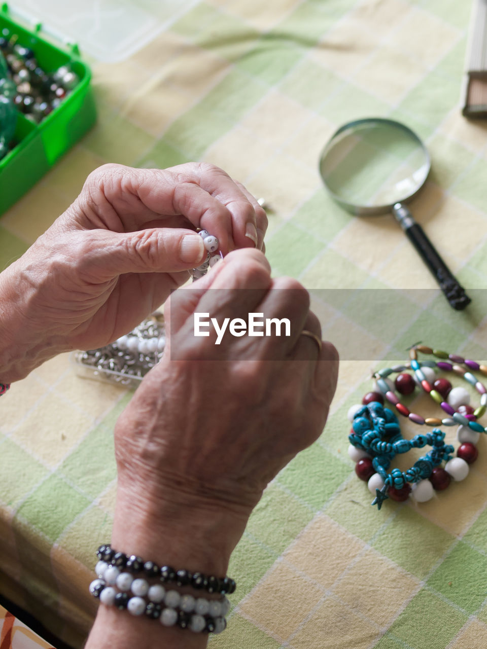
The distance between the lens and the magnifying glass is 65.1 centimetres.
The distance from the magnifying glass at (385, 183) to the spot at pixel (36, 187) is 25.1 centimetres.
Looking at the spot at pixel (141, 297) and the black and white beaded bracelet at (164, 572), the camera sits closer to the black and white beaded bracelet at (164, 572).
The Euclidean distance from the spot at pixel (56, 8) to the black and white beaded bracelet at (164, 572) measures 51.5 centimetres.
In camera coordinates, the spot at pixel (56, 8) has a depth of 76.9 centimetres.
Comparing how far the spot at pixel (291, 367) and the spot at pixel (36, 187) are from the camera, the nearer is the spot at pixel (291, 367).
